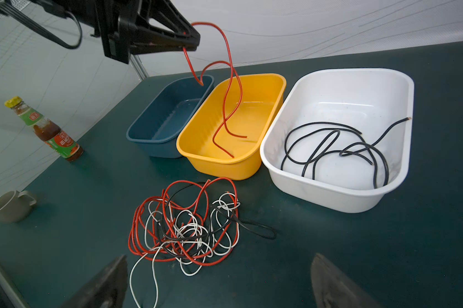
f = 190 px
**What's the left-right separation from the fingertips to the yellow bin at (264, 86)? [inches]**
4.4 right

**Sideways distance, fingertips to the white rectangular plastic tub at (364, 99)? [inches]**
10.8 right

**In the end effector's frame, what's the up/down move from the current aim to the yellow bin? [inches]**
1.6 up

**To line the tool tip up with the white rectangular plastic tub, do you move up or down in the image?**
up

